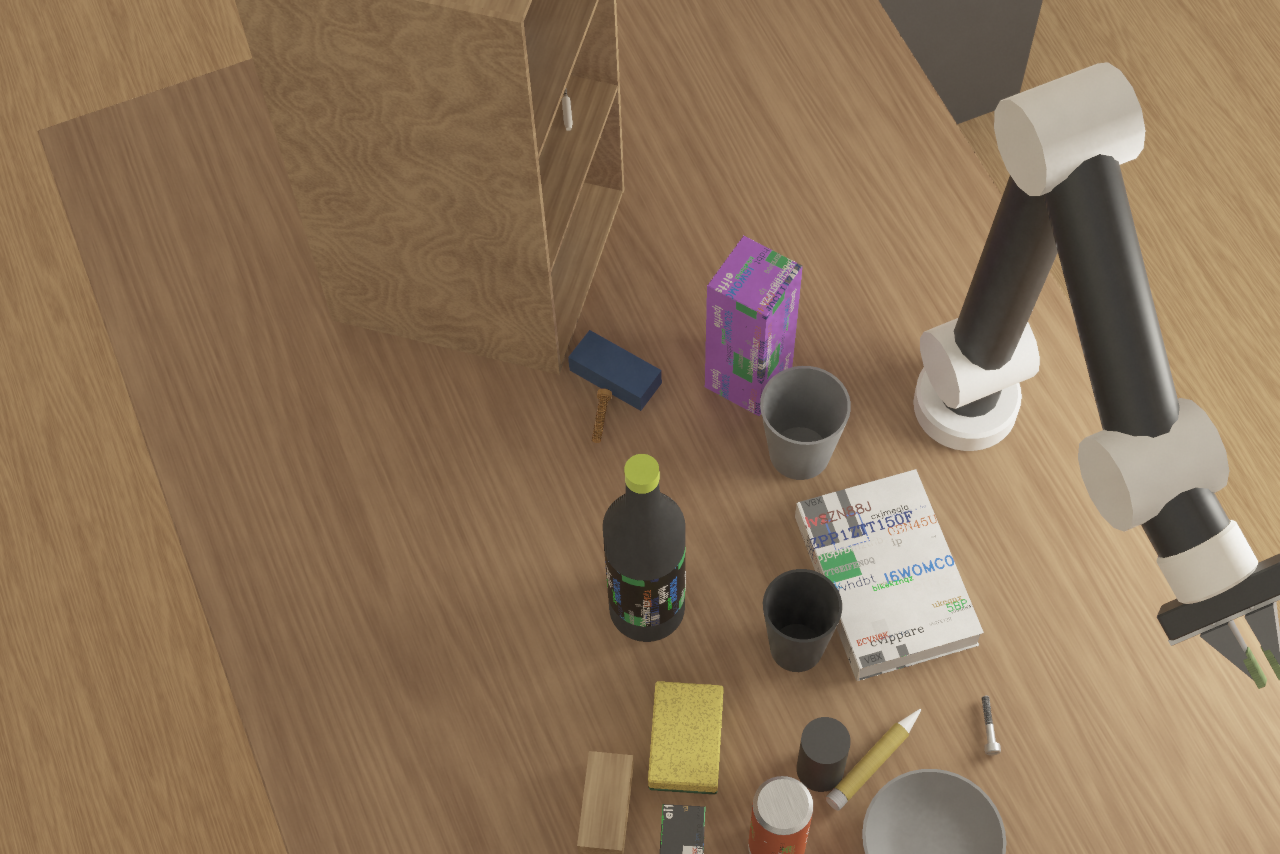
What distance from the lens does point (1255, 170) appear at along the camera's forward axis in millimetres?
2990

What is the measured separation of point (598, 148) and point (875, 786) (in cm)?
74.8

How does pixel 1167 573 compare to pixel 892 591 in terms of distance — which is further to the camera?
pixel 892 591

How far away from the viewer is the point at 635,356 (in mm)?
2028

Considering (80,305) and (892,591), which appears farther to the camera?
(80,305)

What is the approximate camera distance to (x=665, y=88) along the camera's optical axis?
2230mm

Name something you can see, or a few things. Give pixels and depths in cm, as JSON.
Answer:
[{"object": "marker", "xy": [871, 762], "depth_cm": 182.4}, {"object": "block", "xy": [605, 803], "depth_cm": 179.4}]

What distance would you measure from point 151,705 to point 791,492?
1.07 metres

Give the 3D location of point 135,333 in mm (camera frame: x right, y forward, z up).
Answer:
(-546, 2086, 101)

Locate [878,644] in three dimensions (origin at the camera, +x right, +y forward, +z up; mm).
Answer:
(231, 1863, -210)

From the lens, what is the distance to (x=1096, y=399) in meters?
1.57

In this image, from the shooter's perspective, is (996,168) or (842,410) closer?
(842,410)

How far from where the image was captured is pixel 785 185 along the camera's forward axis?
216.2 cm

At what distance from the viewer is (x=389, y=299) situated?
201.2cm

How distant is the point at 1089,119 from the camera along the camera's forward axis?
4.965 ft

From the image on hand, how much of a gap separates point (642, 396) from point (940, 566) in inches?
14.00

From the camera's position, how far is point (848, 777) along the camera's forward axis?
1818 mm

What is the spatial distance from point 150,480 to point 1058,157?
1651 mm
